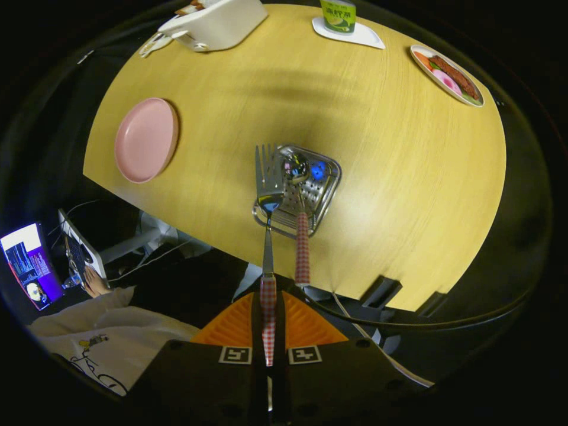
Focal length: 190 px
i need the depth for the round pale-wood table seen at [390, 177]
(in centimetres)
26 cm
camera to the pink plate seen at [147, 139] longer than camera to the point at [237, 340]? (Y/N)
Y
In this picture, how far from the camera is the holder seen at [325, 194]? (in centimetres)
26 cm
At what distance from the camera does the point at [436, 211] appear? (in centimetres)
25 cm
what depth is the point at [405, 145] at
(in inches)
10 in
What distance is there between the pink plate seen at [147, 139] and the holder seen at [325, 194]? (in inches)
14 in
